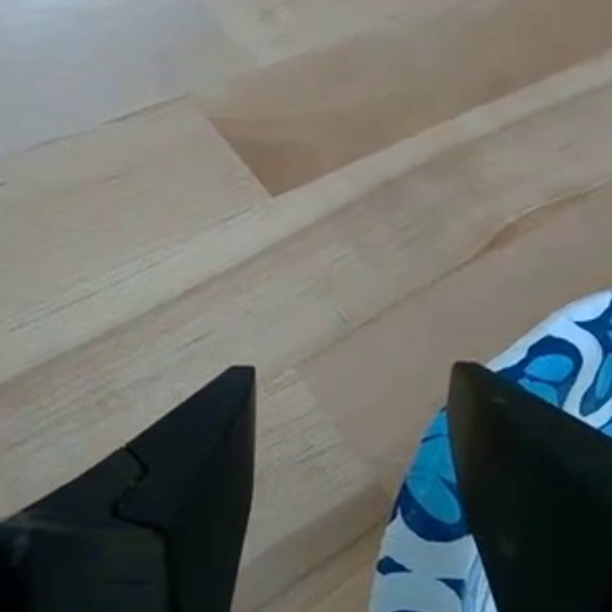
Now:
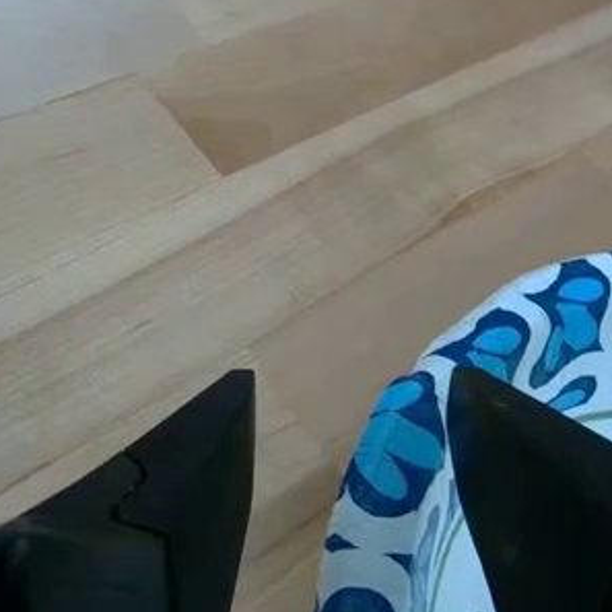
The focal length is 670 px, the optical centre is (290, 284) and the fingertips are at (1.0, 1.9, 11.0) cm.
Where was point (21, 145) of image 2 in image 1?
[80, 163]
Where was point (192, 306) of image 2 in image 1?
[242, 324]
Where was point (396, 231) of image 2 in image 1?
[443, 254]
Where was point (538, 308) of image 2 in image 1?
[590, 335]
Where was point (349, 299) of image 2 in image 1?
[397, 322]
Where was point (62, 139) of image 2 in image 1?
[119, 158]
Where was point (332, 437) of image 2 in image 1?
[378, 458]
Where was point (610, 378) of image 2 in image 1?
out of view
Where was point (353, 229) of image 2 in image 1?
[400, 252]
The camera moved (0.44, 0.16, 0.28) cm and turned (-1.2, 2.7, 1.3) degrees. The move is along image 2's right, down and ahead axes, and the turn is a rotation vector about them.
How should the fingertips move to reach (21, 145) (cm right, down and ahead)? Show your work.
In image 1: (80, 163)
Lens distortion: small
Without the rotation = (80, 163) rotated by (1.2, -2.7, -1.3) degrees = (41, 152)
Shift in x = 41 - 21 = 20 px
Pixels from centre = 41 - 290 = -249 px
Depth = (focal length · move right - pixels from centre · move ahead) / shift = (670 · 0.44 - (-249) · 0.28) / 20 = (294.8 - (-69.72)) / 20 = 364.52 / 20 = 18.2 cm
Right of the camera = (x - centre x) · depth / focal length = (21 - 290) · 18.2 / 670 = -7.3 cm
Down from the camera = (y - centre y) · depth / focal length = (145 - 284) · 18.2 / 670 = -3.8 cm
Offset = (right, down, depth) - fingertips = (-7.3, -3.8, 18.2) - (1.0, 1.9, 11.0) = (-8.3, -5.7, 7.2) cm
Between the fingers? no
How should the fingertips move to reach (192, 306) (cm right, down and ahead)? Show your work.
In image 1: (242, 324)
Lens distortion: small
Without the rotation = (242, 324) rotated by (1.2, -2.7, -1.3) degrees = (211, 312)
Shift in x = 211 - 192 = 19 px
Pixels from centre = 211 - 290 = -79 px
Depth = (focal length · move right - pixels from centre · move ahead) / shift = (670 · 0.44 - (-79) · 0.28) / 19 = (294.8 - (-22.12)) / 19 = 316.92 / 19 = 16.7 cm
Right of the camera = (x - centre x) · depth / focal length = (192 - 290) · 16.7 / 670 = -2.4 cm
Down from the camera = (y - centre y) · depth / focal length = (306 - 284) · 16.7 / 670 = 0.5 cm
Offset = (right, down, depth) - fingertips = (-2.4, 0.5, 16.7) - (1.0, 1.9, 11.0) = (-3.4, -1.4, 5.7) cm
Between the fingers? no
